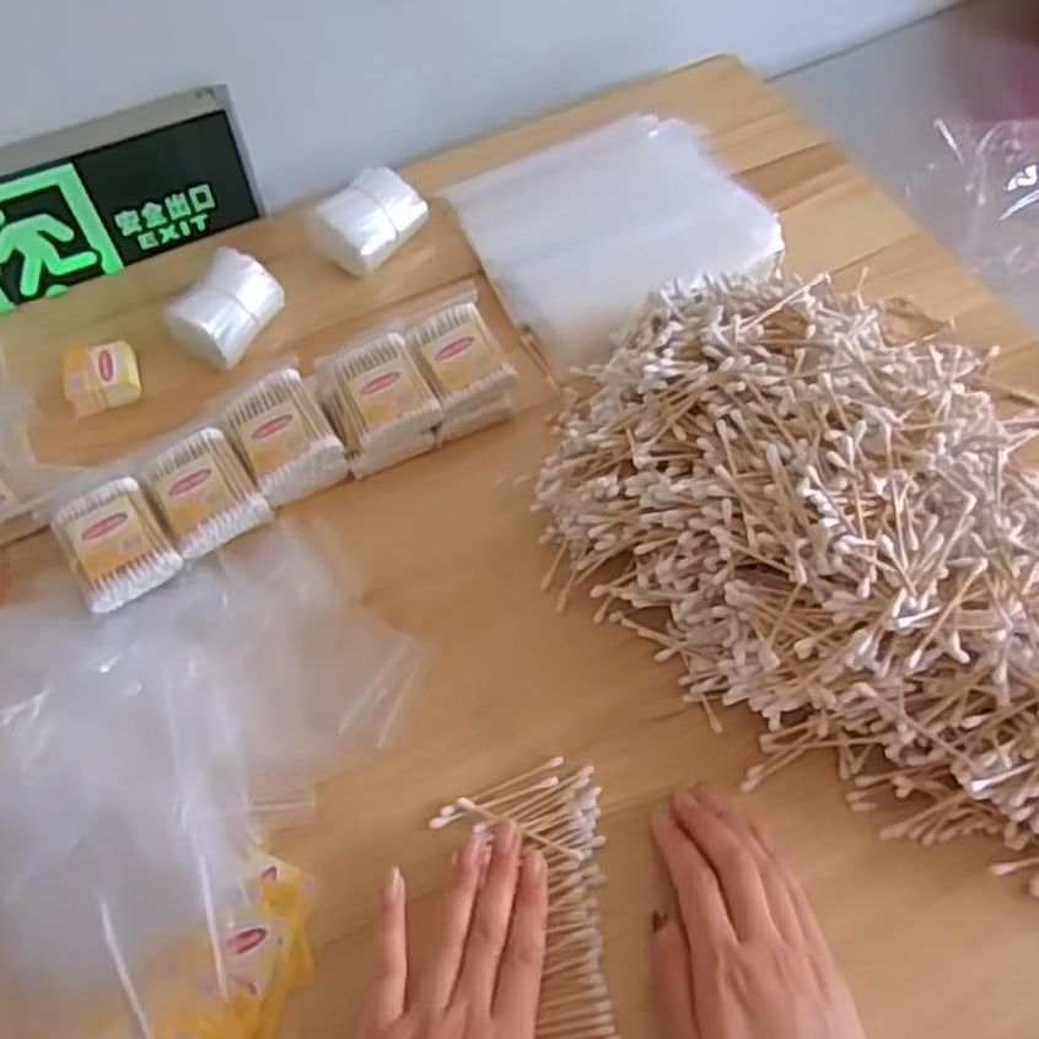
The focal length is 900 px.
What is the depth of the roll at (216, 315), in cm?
64.0
